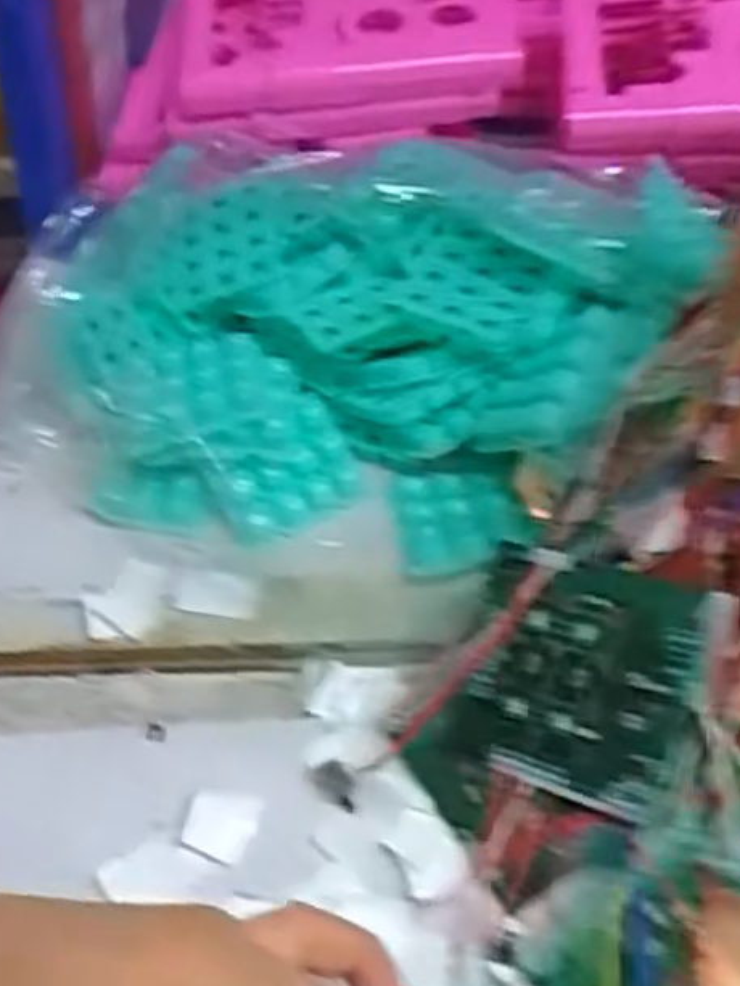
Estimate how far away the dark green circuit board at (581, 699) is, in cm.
32.3
